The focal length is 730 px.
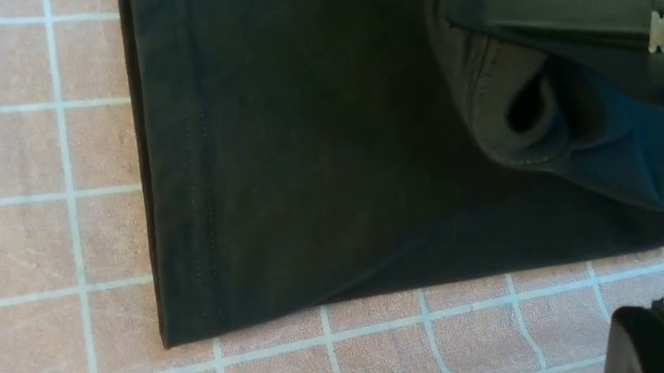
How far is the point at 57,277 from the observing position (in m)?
0.303

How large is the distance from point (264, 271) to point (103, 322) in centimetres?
6.6

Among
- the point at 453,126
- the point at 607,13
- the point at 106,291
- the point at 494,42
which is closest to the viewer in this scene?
the point at 607,13

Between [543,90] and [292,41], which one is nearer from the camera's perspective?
[543,90]

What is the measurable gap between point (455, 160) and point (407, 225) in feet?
0.136

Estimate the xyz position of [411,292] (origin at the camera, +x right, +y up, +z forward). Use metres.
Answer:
(0.038, -0.050, 0.342)

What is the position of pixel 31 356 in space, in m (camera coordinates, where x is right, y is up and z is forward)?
(-0.116, -0.066, 0.295)

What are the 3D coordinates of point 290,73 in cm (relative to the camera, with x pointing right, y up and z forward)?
(-1.9, 5.2, 33.8)

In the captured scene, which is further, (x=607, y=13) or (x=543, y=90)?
(x=543, y=90)

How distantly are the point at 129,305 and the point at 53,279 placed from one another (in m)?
0.031

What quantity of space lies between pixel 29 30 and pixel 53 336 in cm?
13.1

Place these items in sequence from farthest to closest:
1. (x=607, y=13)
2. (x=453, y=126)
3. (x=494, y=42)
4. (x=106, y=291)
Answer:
(x=453, y=126), (x=106, y=291), (x=494, y=42), (x=607, y=13)

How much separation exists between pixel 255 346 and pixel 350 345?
42 mm

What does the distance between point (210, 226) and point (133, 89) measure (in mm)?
71

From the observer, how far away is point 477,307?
1.144 ft

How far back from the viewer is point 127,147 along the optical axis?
32.5 cm

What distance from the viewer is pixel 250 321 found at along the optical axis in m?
0.311

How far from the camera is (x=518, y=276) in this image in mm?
359

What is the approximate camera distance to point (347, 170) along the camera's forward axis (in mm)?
335

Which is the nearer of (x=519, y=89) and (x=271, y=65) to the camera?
(x=519, y=89)

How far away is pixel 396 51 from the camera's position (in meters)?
0.355

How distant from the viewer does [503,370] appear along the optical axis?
34.4cm

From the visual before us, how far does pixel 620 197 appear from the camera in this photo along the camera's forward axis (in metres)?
0.369
